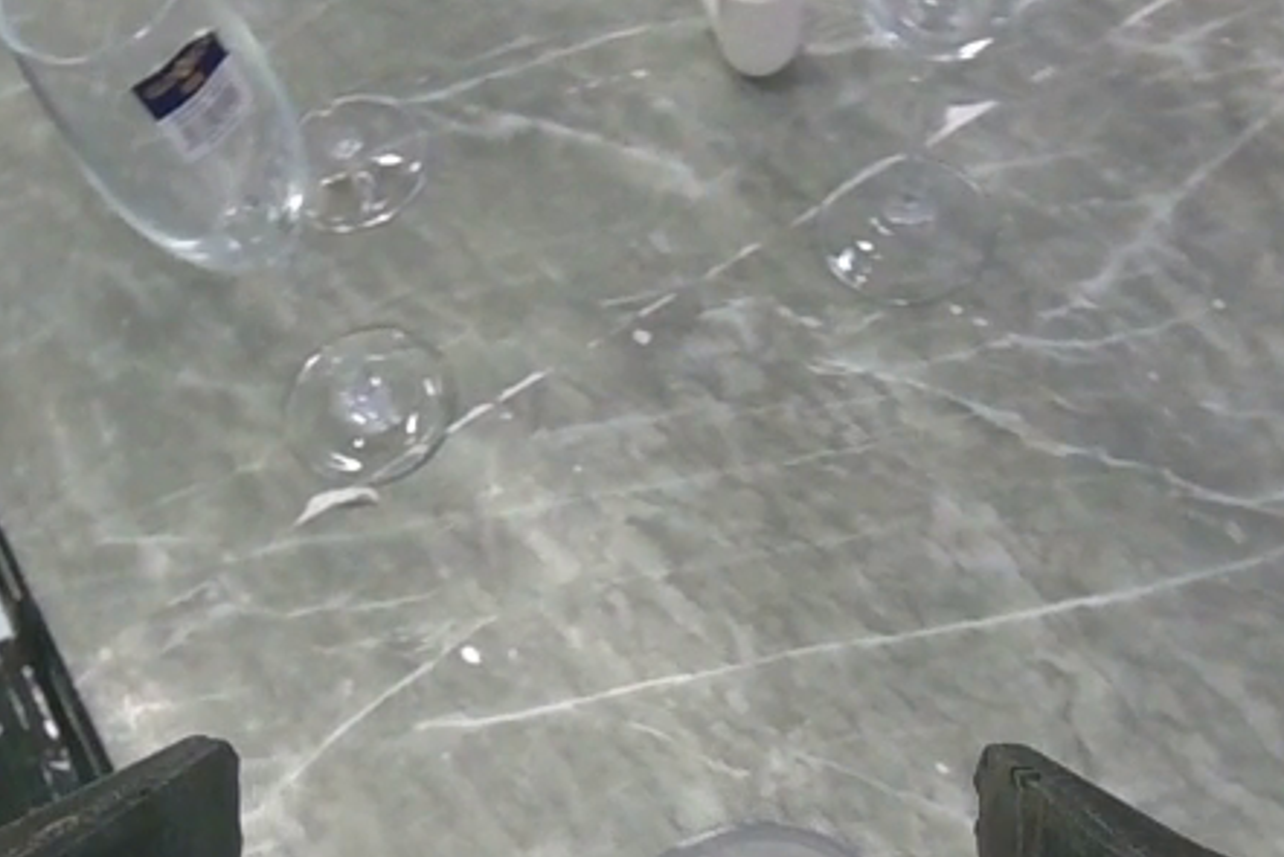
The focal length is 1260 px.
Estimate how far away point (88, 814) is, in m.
0.118
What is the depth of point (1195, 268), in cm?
48.1
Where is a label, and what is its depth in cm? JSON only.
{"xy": [193, 94], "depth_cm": 30.8}
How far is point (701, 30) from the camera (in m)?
0.541
